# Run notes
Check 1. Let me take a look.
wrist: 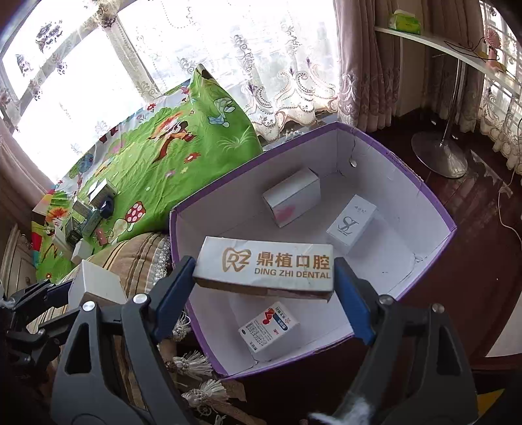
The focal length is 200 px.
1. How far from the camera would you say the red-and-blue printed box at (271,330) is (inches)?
8.3
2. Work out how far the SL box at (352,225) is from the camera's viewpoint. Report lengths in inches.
10.5
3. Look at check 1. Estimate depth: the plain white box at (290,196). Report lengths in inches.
11.5
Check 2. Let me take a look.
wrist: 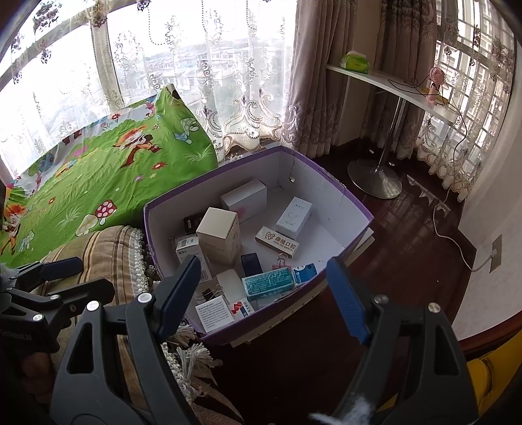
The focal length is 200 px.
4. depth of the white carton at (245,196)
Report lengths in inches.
14.8
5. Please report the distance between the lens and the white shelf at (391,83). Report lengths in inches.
26.1
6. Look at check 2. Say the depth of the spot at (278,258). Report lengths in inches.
14.0
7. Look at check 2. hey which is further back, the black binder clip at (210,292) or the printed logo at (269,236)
printed logo
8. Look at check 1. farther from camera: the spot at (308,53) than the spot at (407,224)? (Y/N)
Y
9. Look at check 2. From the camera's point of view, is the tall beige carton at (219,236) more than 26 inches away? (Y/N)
N
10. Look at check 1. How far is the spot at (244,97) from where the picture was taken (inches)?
32.7
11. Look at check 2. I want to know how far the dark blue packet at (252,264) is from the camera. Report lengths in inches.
12.8
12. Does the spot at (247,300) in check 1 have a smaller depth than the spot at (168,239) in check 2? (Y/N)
Y
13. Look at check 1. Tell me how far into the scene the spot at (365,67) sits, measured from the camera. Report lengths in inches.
26.7
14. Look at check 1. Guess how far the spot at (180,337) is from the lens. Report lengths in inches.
5.9
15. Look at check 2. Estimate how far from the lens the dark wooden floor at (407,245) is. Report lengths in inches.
36.4
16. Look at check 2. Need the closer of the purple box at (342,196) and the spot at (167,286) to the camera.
spot at (167,286)
